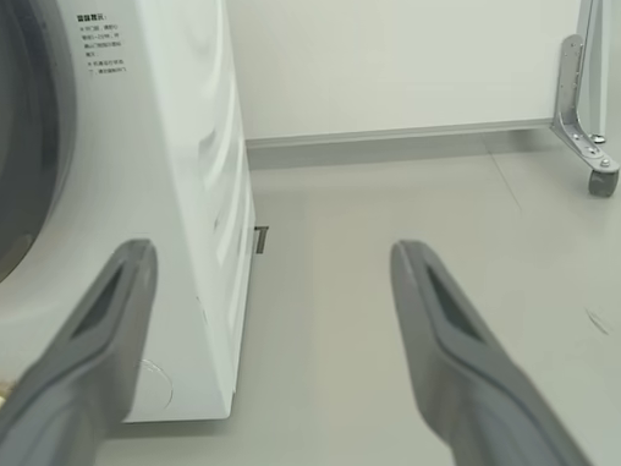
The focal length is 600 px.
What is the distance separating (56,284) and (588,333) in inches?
24.31

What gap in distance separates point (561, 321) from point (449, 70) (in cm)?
49.7

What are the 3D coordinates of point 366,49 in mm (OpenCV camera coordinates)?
(91, -313, 1051)

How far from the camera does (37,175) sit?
1.415 ft

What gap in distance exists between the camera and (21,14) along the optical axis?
387mm

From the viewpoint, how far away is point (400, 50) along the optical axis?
1.057m

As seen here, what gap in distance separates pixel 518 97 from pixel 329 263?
480mm

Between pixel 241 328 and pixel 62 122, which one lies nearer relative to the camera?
pixel 62 122

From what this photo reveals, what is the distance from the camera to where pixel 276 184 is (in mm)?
1176

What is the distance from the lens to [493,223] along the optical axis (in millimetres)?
995

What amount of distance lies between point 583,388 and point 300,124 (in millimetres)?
652

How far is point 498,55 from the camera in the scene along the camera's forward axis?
1071mm

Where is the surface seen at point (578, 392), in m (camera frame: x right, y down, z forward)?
(0.291, 0.175, 0.679)

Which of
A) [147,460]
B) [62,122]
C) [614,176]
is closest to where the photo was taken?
[62,122]

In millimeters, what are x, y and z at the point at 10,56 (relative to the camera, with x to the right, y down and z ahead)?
(-206, -121, 396)

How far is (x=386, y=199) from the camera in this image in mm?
1089

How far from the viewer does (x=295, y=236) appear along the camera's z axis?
3.268 ft

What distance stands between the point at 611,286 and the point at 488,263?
159mm

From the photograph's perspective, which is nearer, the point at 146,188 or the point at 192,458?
the point at 146,188

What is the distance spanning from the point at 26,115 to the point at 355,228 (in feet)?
2.181

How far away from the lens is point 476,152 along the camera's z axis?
1236 millimetres

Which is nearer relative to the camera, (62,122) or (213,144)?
(62,122)

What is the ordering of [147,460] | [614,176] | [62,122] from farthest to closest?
[614,176]
[147,460]
[62,122]
